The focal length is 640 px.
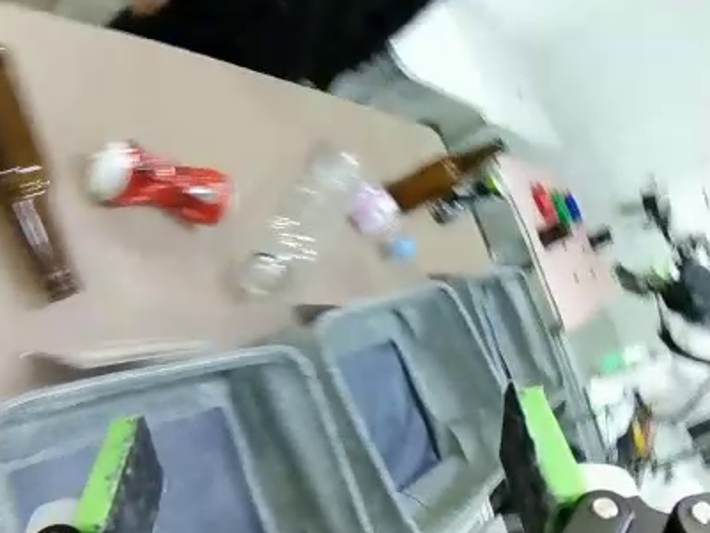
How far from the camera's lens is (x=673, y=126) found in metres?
3.078

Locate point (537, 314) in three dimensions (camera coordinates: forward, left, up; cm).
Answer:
(107.0, -31.3, -8.2)

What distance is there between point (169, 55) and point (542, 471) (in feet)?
2.068

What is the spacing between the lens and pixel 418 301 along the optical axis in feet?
2.546

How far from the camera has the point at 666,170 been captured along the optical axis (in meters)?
3.130

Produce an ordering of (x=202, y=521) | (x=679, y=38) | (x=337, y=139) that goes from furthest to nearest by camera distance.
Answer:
(x=679, y=38) → (x=337, y=139) → (x=202, y=521)

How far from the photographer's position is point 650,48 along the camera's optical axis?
10.130 ft

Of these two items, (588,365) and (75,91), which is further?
(588,365)

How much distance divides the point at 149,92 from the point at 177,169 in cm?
12.8

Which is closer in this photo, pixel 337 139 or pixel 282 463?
pixel 282 463

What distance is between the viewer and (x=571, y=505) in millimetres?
106

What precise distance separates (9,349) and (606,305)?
2.834 m

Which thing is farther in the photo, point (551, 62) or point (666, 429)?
point (551, 62)

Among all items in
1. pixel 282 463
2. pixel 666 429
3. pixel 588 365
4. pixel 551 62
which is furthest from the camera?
pixel 551 62

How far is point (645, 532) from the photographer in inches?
3.93

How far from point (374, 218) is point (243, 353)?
1.258 feet

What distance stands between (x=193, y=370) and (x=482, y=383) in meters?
0.435

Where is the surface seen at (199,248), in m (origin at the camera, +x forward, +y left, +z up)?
(0.573, 0.141, 0.016)

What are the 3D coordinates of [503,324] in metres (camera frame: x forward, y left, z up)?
(1.078, -0.255, -0.100)

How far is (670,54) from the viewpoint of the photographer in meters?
3.036

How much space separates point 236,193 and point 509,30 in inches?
115.60

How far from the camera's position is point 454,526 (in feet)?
1.821

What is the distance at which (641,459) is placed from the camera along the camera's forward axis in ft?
7.086
